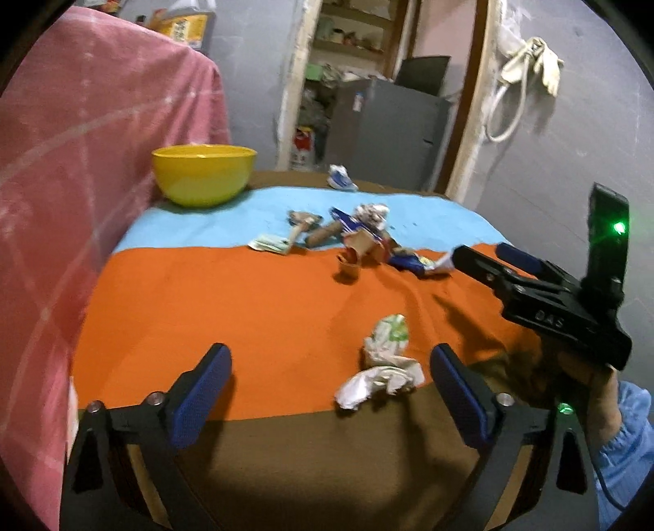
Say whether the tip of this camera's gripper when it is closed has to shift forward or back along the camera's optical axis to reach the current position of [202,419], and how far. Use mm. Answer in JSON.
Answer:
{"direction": "back", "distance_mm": 57}

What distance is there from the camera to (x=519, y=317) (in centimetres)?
10.9

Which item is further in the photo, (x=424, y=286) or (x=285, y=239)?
(x=285, y=239)

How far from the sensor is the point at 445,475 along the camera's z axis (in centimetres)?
9.0

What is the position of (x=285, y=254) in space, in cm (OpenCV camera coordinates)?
(-3.6, -1.7, 20.6)

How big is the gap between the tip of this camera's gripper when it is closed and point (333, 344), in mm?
19

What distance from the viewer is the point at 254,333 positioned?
0.473 feet

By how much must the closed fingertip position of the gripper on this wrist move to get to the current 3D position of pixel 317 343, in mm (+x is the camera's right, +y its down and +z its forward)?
(-6, 6, 16)

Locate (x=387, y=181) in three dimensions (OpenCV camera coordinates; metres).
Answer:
(0.311, -0.491, 1.223)

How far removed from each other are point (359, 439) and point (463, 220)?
342 millimetres

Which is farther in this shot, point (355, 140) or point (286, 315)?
point (355, 140)

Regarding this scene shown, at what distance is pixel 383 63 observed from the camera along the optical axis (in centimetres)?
148.4

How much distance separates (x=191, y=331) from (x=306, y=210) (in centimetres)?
20.6

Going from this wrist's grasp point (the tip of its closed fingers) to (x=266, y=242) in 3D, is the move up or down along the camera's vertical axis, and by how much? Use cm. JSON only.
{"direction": "up", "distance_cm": 6.3}

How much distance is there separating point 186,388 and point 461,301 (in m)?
0.20

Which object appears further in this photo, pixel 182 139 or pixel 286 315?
pixel 182 139

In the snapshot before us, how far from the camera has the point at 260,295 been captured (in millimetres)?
167

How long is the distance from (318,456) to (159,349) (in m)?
0.11

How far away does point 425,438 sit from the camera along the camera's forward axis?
109 millimetres

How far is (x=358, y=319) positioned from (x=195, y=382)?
0.365 ft

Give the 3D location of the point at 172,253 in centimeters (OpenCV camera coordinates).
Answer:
(-13.2, -1.8, 18.4)

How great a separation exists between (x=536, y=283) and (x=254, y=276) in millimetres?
194

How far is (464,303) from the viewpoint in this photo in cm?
18.8

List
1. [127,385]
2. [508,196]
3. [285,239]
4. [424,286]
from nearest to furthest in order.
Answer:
[127,385] < [424,286] < [285,239] < [508,196]

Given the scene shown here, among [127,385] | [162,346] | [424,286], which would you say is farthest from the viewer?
[424,286]

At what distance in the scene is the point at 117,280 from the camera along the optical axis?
0.485 feet

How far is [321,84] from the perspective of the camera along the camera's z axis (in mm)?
1398
